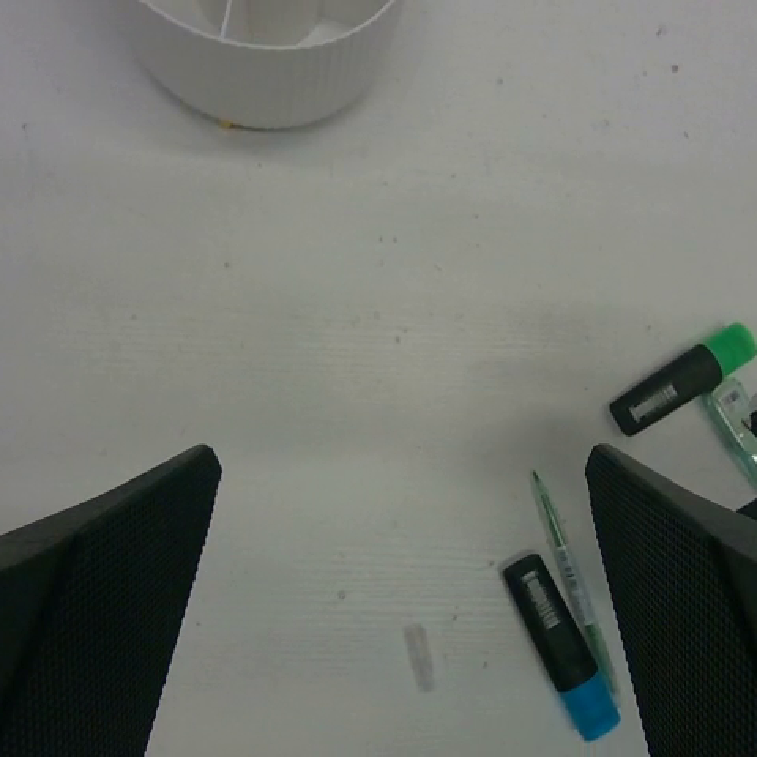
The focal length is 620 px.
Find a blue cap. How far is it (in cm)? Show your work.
Location: (589, 702)
Opposite edges: (572, 718), (611, 699)
Size in the image = sqrt((611 - 572)^2 + (718 - 699)^2) = 43 px
Real size ≈ 2.5 cm
Distance = focal length * real size / size in the image = 620 * 2.5 / 43 = 36.0 cm
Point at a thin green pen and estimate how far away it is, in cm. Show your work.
Location: (582, 611)
Opposite edges: (535, 471), (614, 701)
Size in the image = sqrt((614 - 535)^2 + (701 - 471)^2) = 243 px
Real size ≈ 14.2 cm
Distance = focal length * real size / size in the image = 620 * 14.2 / 243 = 36.2 cm
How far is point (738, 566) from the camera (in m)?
0.079
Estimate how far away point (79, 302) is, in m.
0.317
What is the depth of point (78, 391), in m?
0.312
